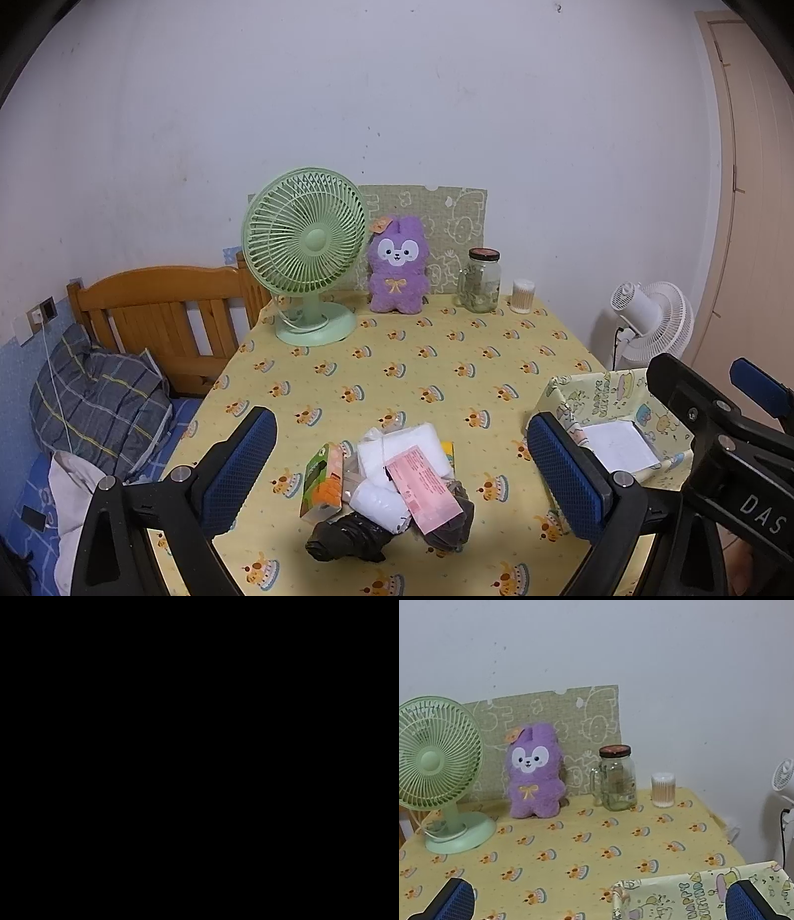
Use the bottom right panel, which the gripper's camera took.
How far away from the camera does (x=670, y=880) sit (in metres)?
0.297

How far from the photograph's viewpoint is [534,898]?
1.389 feet

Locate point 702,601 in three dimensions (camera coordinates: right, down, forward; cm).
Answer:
(26.5, -41.4, 67.7)

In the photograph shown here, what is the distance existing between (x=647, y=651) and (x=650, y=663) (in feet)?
0.107

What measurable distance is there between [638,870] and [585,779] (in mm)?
361

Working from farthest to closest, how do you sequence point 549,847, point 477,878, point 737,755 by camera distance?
point 737,755, point 549,847, point 477,878

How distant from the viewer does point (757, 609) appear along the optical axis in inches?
26.79

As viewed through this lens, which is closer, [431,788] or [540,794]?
[431,788]

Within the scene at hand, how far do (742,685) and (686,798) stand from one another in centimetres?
34.3

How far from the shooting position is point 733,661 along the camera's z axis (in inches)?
28.33

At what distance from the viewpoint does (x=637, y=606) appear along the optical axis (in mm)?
679

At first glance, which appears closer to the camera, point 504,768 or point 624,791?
point 624,791

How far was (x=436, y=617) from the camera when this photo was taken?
2.150 feet

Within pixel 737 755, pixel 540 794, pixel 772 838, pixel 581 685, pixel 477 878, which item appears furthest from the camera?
pixel 772 838

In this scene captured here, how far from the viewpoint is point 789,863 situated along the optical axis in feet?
2.965

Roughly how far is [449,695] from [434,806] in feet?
1.068

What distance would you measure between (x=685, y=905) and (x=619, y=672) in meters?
0.566

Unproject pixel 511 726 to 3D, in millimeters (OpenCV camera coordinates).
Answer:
(-212, -87, 747)

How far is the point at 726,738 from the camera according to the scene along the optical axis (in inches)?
30.50

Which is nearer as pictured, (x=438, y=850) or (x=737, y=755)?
(x=438, y=850)

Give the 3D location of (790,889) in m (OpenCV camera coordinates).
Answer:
(0.203, 0.129, 0.250)

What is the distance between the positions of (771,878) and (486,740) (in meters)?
0.693

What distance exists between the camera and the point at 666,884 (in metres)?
0.296
